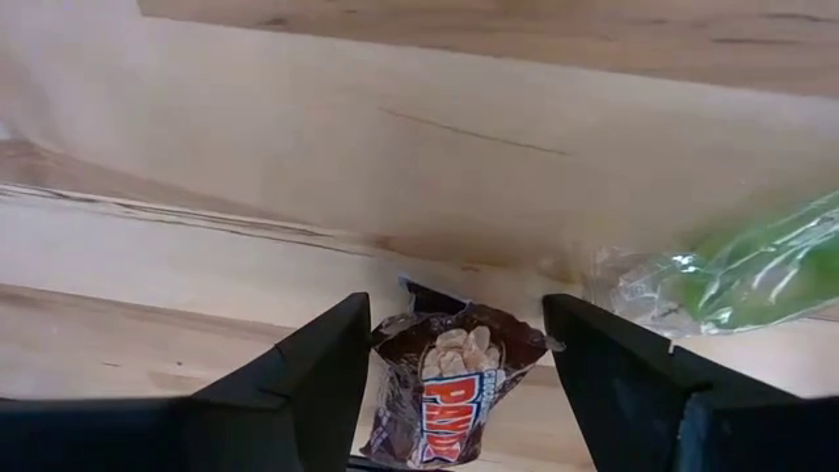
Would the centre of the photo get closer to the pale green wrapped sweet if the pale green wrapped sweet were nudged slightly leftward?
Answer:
Yes
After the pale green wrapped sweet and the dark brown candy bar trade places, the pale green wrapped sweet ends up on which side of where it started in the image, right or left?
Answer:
Left
